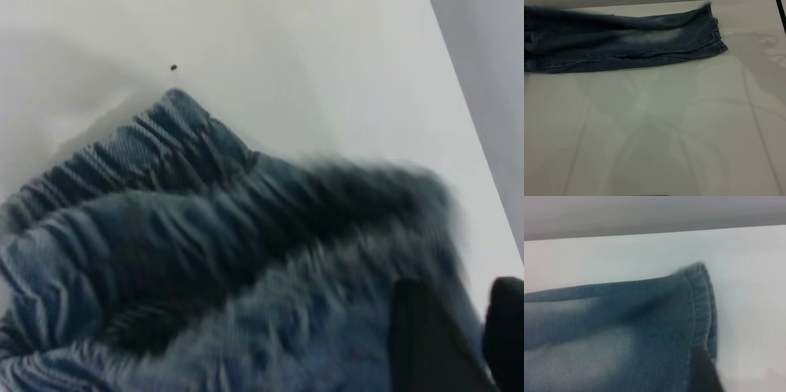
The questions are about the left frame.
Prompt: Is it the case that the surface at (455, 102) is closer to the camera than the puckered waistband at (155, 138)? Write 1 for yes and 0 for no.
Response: 0

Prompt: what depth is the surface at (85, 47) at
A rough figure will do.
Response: ~20 centimeters

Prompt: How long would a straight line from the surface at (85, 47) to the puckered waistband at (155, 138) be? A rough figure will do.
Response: ~4 centimeters

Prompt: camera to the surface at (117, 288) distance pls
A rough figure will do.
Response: ~19 centimeters

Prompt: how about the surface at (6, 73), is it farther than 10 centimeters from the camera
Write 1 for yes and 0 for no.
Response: 1

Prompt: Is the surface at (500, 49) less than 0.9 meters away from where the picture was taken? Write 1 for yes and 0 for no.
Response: 1

